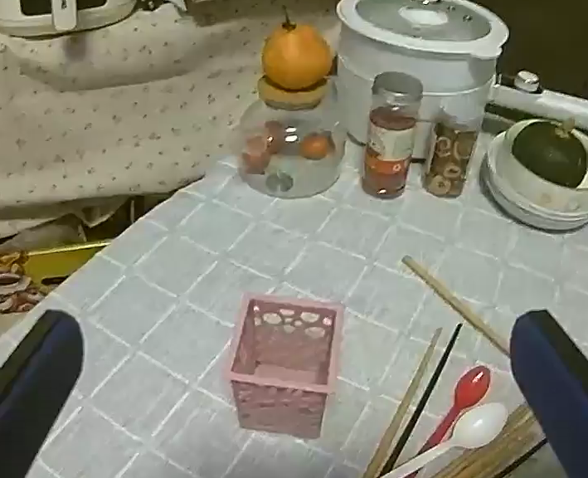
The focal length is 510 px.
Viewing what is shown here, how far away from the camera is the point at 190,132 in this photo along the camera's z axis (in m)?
0.793

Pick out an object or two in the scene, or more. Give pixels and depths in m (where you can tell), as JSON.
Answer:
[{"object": "white spoon", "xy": [450, 443], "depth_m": 0.391}, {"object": "pink square utensil holder", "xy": [286, 374]}, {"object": "red spoon", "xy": [463, 397], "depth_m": 0.425}]

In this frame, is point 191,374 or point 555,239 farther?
point 555,239

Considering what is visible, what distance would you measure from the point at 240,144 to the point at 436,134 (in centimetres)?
24.1

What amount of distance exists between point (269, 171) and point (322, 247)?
0.117m

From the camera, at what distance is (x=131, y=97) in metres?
0.729

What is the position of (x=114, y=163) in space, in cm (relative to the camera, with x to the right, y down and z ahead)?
(-27.9, -11.2, 75.0)

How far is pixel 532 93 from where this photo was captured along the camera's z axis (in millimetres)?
622

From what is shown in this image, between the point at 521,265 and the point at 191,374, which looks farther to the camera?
the point at 521,265

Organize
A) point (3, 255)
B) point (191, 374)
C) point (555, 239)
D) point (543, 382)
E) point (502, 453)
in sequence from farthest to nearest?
point (3, 255), point (555, 239), point (191, 374), point (502, 453), point (543, 382)

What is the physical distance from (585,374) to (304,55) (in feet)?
1.640

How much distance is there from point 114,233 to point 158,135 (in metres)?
0.199

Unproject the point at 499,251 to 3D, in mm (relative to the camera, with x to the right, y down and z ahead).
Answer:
(239, 19, 562)

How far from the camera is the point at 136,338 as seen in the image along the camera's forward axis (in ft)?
1.532

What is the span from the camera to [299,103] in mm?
559

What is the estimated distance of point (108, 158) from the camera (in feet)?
2.450

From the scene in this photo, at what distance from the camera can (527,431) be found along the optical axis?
1.316 feet

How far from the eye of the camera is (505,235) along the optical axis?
581 millimetres
